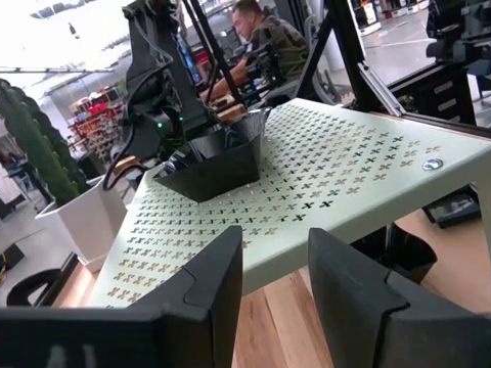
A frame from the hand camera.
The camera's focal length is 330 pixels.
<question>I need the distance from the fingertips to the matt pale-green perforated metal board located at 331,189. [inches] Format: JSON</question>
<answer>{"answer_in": 4.2}</answer>
